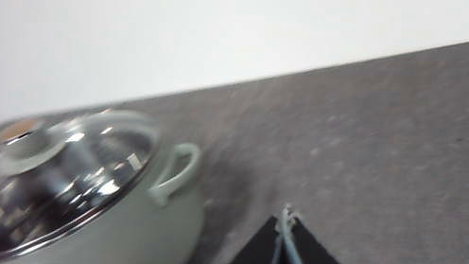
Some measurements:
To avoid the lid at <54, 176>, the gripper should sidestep right.
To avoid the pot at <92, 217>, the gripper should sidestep right.
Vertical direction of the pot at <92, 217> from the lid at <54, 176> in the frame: down
